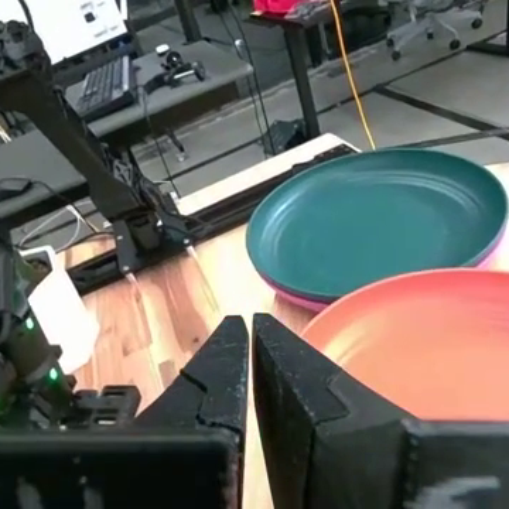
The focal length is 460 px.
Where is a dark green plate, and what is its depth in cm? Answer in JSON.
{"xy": [381, 219], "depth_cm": 39.2}
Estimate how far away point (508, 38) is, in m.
2.942
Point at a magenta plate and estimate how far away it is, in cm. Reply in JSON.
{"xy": [308, 303], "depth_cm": 32.9}
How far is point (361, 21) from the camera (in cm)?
349.3
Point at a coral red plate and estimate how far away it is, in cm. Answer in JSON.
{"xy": [508, 340], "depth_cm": 25.7}
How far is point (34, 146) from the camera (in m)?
1.343
